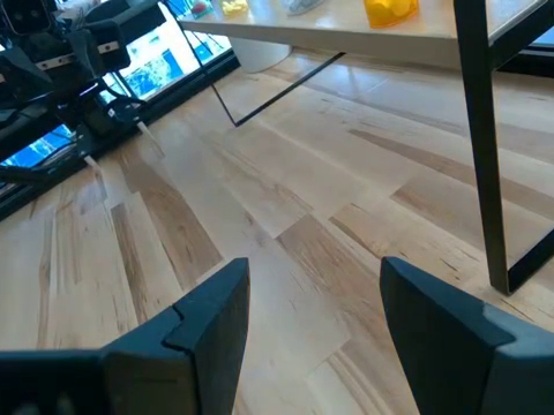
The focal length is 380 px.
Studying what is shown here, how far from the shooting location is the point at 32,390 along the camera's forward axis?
37 millimetres

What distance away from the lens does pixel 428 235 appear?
10.13 inches

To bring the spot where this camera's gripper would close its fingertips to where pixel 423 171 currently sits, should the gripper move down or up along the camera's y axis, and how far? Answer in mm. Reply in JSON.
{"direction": "up", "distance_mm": 49}

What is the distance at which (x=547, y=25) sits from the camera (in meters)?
0.127

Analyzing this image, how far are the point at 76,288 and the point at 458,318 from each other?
0.408m

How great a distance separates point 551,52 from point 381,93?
0.159 meters

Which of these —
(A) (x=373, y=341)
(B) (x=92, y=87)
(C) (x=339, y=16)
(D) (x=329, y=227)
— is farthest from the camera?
(B) (x=92, y=87)

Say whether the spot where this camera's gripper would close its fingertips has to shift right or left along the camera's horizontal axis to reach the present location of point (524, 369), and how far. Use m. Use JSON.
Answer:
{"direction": "right", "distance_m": 0.021}

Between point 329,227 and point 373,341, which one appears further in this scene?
point 329,227

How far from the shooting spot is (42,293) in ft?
1.351

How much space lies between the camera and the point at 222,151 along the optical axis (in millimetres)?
484

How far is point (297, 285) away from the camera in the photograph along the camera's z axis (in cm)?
27.3

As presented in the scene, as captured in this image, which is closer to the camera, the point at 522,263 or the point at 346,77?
the point at 522,263

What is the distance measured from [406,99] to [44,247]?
48.3cm

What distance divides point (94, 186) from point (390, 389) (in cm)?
53.1

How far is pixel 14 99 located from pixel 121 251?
0.216 m

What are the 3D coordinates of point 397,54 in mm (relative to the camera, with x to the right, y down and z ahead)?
(52, -65, 158)

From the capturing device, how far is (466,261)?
23.2 centimetres

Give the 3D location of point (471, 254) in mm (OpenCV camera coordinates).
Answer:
(124, 30, 234)

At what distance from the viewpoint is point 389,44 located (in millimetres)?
159

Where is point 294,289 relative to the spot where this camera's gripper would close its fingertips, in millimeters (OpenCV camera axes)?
(0, 41, 162)

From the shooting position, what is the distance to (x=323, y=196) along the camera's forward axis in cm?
33.4

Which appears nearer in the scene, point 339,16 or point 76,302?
point 339,16

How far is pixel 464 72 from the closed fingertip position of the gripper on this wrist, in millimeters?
85

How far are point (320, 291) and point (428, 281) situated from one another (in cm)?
18.0

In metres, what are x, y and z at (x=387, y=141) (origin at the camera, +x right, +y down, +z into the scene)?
(0.105, -0.063, 0.354)

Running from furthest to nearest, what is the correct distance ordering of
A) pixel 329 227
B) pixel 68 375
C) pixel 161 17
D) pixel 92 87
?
pixel 161 17, pixel 92 87, pixel 329 227, pixel 68 375
